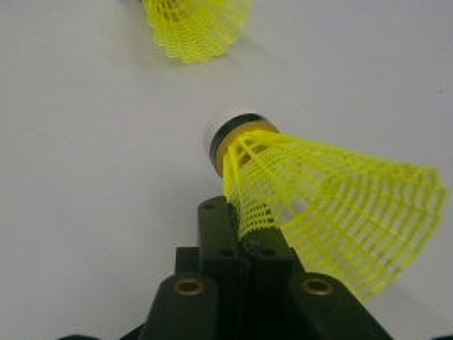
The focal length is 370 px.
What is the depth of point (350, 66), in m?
0.236
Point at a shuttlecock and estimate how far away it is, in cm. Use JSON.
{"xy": [198, 26], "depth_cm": 23.7}
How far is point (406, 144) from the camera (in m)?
0.197
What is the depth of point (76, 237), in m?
0.148
